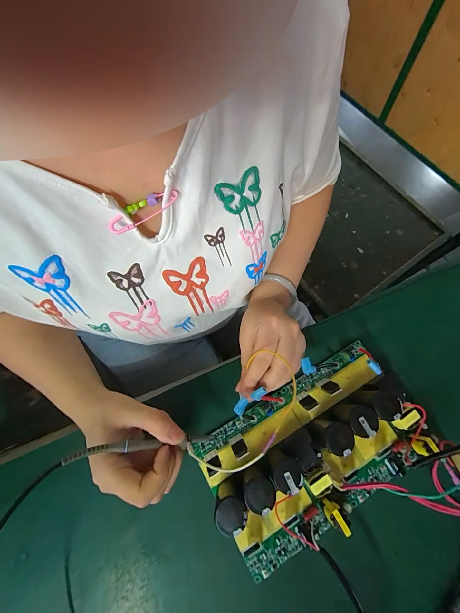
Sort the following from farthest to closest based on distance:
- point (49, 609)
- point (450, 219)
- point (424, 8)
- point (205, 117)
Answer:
point (450, 219)
point (424, 8)
point (49, 609)
point (205, 117)

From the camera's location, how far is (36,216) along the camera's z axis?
181 millimetres

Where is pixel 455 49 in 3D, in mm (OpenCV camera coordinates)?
(512, -585, 582)

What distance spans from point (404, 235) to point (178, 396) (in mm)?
920

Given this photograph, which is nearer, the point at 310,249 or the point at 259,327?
the point at 259,327

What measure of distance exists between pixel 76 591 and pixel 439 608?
0.348m

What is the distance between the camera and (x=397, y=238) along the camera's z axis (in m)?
0.865

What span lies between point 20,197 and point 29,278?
2.49 inches

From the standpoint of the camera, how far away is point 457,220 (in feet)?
3.981

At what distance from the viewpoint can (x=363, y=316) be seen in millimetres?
347

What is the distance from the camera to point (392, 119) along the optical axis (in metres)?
0.777

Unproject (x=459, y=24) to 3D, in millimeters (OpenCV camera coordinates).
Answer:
(493, -605, 550)

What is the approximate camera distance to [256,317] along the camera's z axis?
29.5 centimetres

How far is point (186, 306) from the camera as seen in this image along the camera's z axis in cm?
26.5

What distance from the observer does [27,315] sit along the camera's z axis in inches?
10.31

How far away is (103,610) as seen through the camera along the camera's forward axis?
24.5cm

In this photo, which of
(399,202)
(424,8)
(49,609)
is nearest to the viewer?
(49,609)

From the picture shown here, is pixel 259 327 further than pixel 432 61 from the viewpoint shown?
No

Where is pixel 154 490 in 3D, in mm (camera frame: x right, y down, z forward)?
(-63, 155, 216)

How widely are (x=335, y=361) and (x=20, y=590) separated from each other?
39.5 centimetres

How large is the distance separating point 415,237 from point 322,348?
77.1 cm

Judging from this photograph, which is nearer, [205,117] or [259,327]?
[205,117]

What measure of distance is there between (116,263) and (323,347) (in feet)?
0.874
